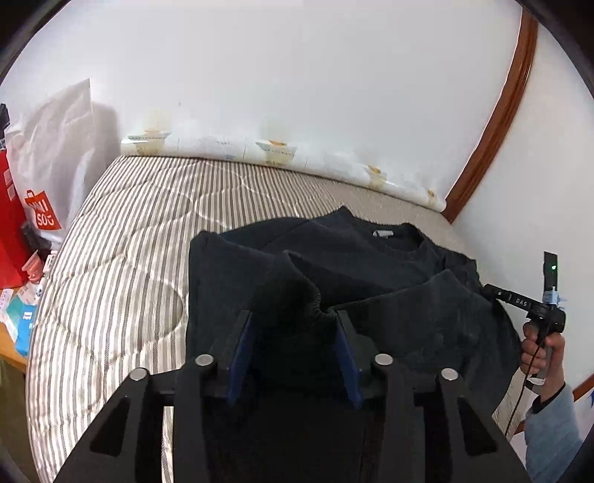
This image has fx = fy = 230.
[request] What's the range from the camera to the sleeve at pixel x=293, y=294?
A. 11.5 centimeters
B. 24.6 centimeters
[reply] A
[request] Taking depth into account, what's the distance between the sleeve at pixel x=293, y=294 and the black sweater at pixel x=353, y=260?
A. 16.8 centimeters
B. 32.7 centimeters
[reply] A
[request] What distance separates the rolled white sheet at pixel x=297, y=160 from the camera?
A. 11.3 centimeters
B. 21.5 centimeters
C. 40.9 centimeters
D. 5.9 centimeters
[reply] C
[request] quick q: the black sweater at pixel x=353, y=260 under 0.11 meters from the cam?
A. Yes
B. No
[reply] B
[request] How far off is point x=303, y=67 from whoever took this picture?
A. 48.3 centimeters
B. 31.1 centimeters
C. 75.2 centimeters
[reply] B
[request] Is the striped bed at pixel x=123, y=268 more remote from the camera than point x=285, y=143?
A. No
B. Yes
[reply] A
